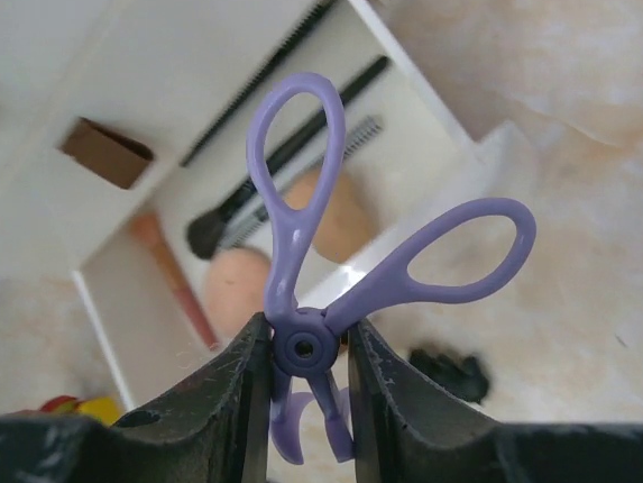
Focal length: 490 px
Query: Coming at the copper-handled brush at pixel <146, 227> from the side opposite the gripper: is that from the left or right in the image? Answer in JSON.
Result: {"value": "left"}
Query: Which of the copper-handled brush at pixel <146, 227> or the purple eyelash curler at pixel <308, 328> leaves more empty space between itself and the bottom of the image? Answer in JSON.
Result: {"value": "the copper-handled brush"}
Query: When listing objects in order starting from the image's left edge, does the copper-handled brush at pixel <146, 227> come after or before the gripper? Answer in JSON.
Result: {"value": "before"}
Query: Would it be correct to say the purple eyelash curler at pixel <308, 328> sits farther from the lens than the copper-handled brush at pixel <146, 227>? Answer in JSON.
Result: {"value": "no"}
